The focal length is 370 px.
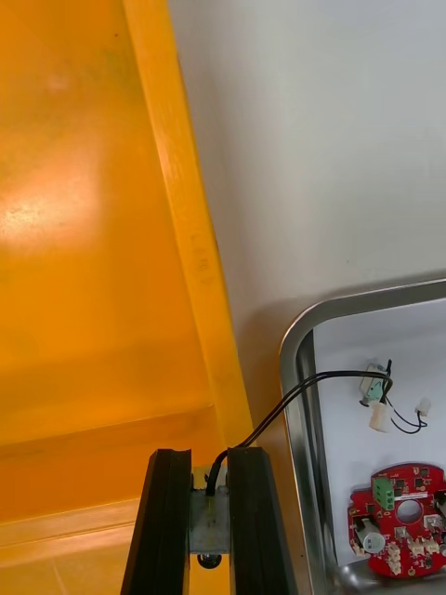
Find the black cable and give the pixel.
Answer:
[282, 404]

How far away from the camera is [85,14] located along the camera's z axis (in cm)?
19.4

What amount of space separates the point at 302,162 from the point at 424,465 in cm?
23.4

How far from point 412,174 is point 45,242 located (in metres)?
0.227

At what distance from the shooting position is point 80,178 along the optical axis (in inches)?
8.43

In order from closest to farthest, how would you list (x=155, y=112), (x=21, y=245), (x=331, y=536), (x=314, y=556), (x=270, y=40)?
(x=155, y=112) < (x=270, y=40) < (x=21, y=245) < (x=314, y=556) < (x=331, y=536)

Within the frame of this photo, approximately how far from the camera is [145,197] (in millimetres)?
218

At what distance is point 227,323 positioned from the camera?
0.168 meters

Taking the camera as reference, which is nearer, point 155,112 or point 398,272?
point 155,112

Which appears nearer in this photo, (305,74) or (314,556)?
(305,74)

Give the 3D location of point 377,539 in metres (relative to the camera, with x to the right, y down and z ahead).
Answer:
(0.114, 0.176, 0.252)

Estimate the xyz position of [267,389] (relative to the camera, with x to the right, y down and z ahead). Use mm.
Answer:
(36, 69, 251)

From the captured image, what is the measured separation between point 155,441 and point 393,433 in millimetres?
168

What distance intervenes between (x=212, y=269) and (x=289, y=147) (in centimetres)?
10.2

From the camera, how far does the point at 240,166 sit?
0.217m

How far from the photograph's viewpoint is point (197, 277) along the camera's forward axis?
16.2 centimetres

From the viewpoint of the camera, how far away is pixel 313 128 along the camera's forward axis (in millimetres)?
212

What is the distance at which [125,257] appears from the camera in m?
0.226
